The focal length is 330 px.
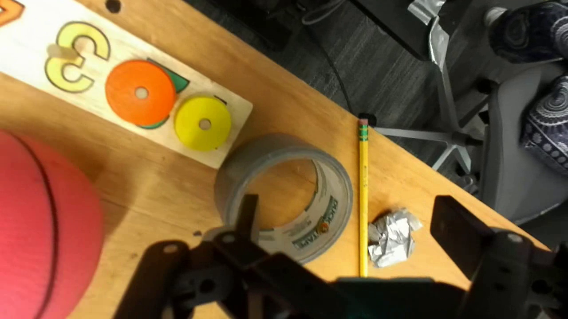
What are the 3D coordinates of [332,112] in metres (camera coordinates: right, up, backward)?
(0.038, 0.040, -0.263)

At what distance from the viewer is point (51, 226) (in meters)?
0.143

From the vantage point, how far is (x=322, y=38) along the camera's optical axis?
3.822ft

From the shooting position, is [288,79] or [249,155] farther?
[288,79]

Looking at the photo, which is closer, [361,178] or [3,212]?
[3,212]

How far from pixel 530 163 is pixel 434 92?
1.857 feet

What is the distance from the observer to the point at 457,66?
1401 millimetres

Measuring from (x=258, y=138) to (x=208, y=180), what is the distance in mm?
49

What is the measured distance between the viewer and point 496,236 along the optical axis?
11.8 cm

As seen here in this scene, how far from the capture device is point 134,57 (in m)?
0.194

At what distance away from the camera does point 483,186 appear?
3.091ft

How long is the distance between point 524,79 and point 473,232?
3.044 feet

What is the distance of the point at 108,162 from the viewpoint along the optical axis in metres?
0.218

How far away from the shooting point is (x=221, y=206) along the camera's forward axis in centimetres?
22.3

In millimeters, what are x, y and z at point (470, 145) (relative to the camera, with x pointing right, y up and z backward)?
(734, 65, -1295)

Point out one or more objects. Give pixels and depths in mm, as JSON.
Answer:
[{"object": "tape roll", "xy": [337, 186], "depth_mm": 238}, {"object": "pencil", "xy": [363, 191], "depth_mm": 288}]

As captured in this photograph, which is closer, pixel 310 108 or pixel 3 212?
pixel 3 212

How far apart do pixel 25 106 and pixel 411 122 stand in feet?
4.602
